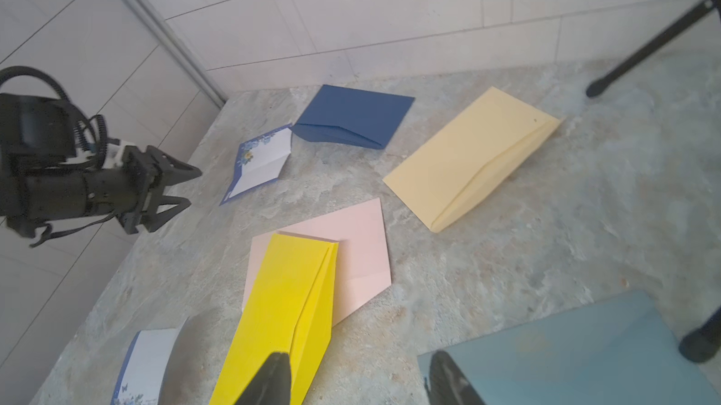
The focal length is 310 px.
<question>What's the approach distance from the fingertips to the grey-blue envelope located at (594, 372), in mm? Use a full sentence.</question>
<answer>To be level with the grey-blue envelope located at (594, 372), the gripper must still advance 115 millimetres.</answer>
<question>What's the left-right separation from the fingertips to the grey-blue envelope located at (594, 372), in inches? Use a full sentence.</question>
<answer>The lateral move that lines the hand up with the grey-blue envelope located at (594, 372) is 8.3 inches to the right.</answer>
